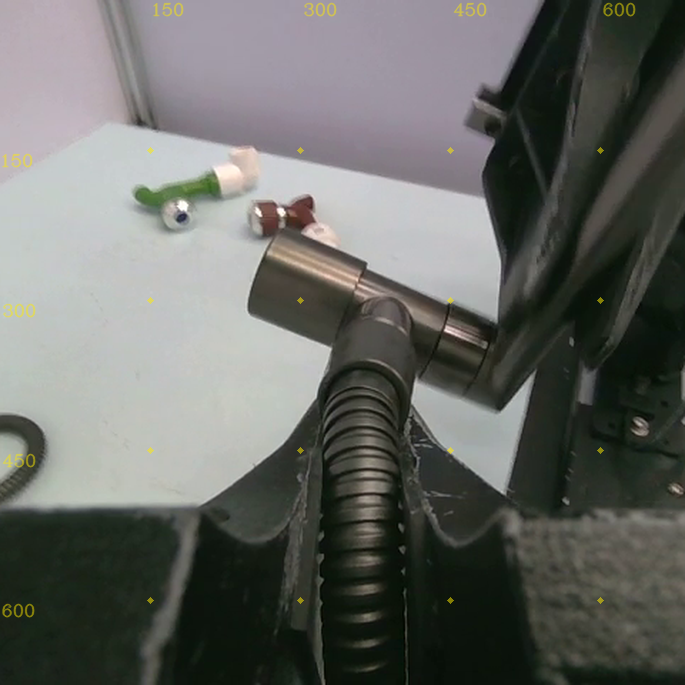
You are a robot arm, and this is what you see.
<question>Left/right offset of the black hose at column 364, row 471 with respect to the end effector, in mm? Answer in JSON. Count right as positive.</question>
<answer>{"right_mm": 1}</answer>
